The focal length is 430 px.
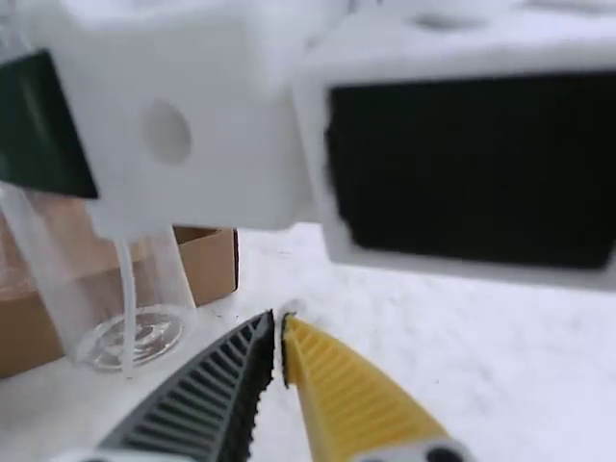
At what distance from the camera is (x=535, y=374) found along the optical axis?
25.3 centimetres

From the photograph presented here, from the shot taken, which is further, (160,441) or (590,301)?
(590,301)

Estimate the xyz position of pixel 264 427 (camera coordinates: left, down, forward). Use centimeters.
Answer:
(2.2, 10.0, 22.3)

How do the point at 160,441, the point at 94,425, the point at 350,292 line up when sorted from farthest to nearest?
the point at 350,292
the point at 94,425
the point at 160,441

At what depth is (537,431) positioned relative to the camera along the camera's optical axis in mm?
233

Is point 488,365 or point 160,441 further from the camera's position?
point 488,365

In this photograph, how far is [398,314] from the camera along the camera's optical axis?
0.925ft

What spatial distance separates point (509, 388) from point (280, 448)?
13.3 centimetres

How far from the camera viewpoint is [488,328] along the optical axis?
276 mm

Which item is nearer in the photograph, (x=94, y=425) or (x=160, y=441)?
(x=160, y=441)

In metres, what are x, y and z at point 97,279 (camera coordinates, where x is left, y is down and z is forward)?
(0.110, 0.025, 0.230)

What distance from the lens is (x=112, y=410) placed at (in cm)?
23.1

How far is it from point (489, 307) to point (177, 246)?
205 millimetres

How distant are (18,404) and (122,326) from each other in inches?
2.48

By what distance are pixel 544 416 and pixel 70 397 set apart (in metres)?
0.258

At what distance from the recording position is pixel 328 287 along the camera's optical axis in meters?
0.296

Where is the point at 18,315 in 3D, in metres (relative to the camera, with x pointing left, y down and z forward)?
(0.143, 0.041, 0.216)

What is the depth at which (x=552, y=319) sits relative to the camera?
28.6cm

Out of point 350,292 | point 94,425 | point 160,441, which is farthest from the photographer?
point 350,292

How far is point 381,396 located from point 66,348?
221mm

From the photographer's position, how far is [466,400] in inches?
9.36

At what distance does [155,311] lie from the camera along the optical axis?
0.260 m
